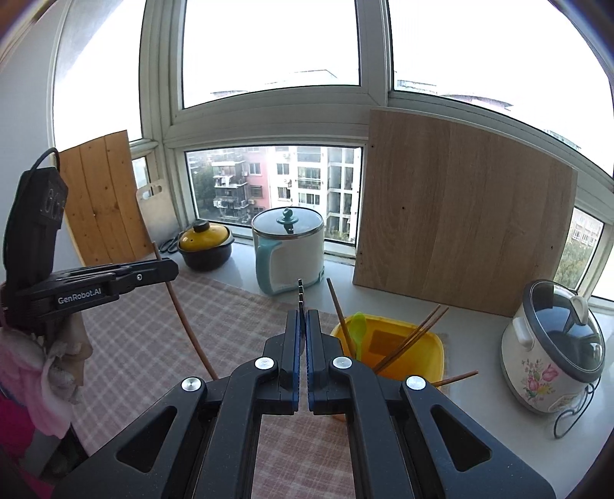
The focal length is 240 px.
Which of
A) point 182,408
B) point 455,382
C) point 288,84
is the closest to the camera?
point 182,408

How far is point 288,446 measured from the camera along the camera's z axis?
25.5cm

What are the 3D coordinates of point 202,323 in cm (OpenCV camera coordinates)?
(-21.5, 14.7, 46.1)

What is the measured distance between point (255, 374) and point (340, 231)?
641mm

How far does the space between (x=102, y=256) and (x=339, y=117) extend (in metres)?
0.77

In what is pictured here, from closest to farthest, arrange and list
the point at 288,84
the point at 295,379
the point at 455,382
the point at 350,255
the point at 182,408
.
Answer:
the point at 182,408, the point at 295,379, the point at 455,382, the point at 288,84, the point at 350,255

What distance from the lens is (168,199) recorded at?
75.5 centimetres

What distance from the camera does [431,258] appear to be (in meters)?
0.47

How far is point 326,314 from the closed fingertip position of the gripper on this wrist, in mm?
373

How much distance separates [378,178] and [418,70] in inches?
12.30

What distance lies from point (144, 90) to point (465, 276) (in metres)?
1.12

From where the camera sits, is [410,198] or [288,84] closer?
[410,198]

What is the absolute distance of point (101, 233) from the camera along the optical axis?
52.4 cm

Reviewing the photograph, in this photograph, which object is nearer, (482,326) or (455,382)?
(455,382)

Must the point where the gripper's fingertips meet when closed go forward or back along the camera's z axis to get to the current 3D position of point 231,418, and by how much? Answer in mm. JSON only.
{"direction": "back", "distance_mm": 78}

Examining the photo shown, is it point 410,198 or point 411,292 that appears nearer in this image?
point 410,198

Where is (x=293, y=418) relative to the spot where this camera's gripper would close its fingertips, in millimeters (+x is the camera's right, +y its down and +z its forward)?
(-14, 210, 166)

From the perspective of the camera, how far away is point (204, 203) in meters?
0.84

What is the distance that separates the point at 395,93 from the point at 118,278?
0.60 metres

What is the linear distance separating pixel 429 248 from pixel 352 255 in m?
0.24

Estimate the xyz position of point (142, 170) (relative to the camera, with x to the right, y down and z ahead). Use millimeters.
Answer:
(-584, -311, 677)

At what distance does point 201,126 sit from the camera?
0.60m

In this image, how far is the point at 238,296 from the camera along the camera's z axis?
0.54 m

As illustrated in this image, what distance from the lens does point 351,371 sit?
0.238 ft

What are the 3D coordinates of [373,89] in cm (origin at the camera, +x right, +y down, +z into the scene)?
(15.3, -36.0, 40.2)

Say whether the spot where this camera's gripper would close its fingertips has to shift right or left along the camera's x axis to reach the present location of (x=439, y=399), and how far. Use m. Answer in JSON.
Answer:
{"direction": "right", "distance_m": 0.042}

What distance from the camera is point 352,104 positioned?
435mm
